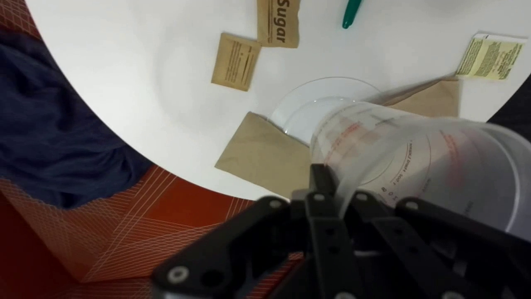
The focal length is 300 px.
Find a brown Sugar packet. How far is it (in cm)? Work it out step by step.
Location: (271, 24)
Edges: (257, 24), (298, 24)
Size in the image = 298 - 257 = 41 px
Actual size ≈ 4.6 cm
Distance = focal length × actual size / size in the image = 300 × 4.6 / 41 = 33.7 cm
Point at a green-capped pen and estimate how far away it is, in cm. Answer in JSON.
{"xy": [349, 15], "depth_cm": 33.2}
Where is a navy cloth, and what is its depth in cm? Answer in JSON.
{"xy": [67, 160], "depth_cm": 71.2}
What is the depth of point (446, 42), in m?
0.358
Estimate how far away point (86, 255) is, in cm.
97.7
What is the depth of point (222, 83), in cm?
37.8
